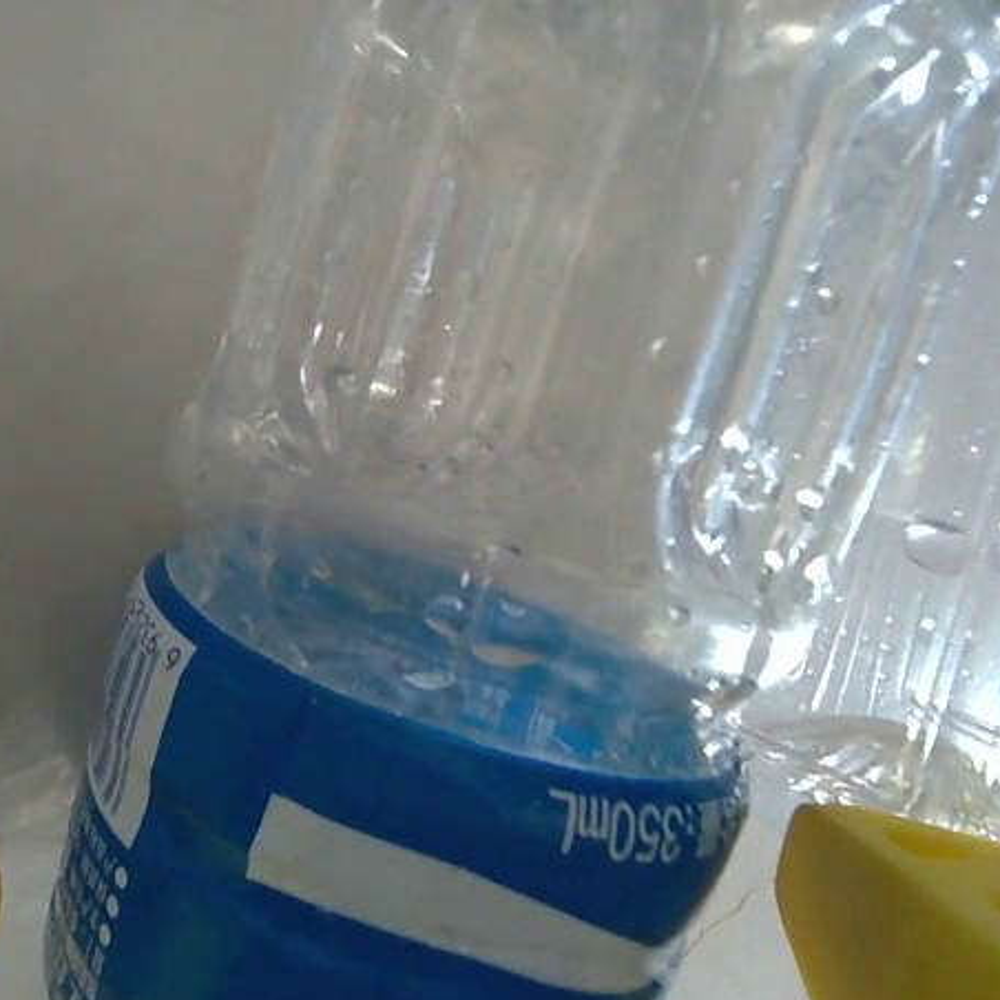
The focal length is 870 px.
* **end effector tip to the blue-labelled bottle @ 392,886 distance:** 26 millimeters
